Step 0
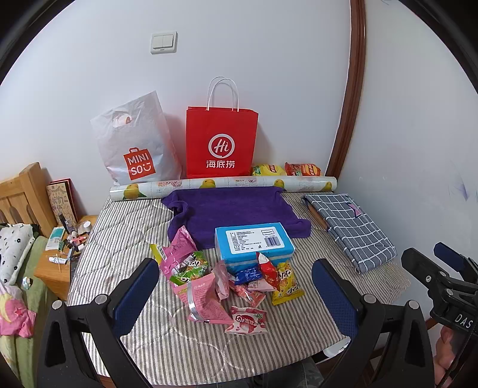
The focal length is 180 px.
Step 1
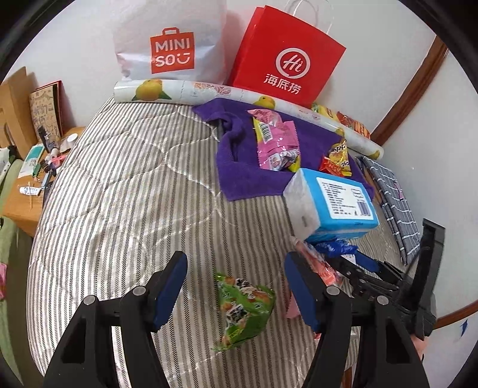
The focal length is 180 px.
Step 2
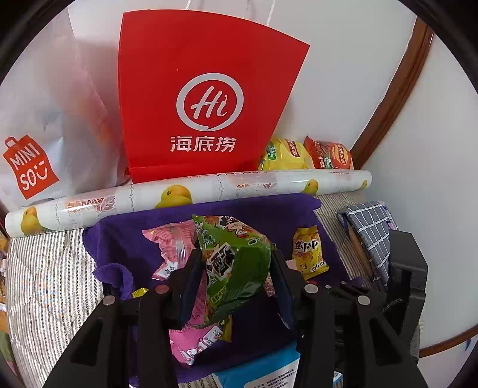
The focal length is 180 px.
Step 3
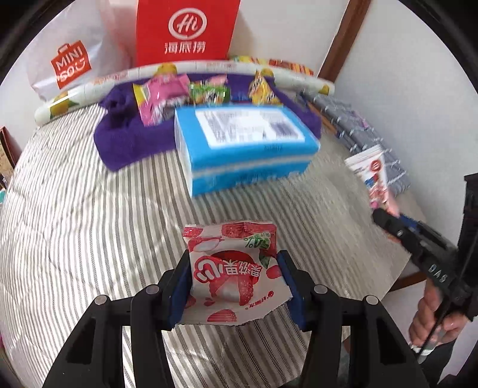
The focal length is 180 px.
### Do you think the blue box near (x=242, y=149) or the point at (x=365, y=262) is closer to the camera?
the blue box near (x=242, y=149)

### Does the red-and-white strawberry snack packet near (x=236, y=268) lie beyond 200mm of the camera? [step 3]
nope

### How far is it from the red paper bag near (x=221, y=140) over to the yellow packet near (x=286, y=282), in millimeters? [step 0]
452mm

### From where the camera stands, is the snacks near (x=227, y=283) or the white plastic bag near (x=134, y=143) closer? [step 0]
the snacks

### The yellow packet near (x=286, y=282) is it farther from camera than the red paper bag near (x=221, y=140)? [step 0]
nope

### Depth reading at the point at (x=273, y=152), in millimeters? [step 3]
179mm

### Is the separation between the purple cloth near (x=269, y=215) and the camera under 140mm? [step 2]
nope

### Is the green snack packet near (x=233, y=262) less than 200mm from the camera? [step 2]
yep

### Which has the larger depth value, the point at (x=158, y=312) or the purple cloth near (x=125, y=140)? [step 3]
the purple cloth near (x=125, y=140)

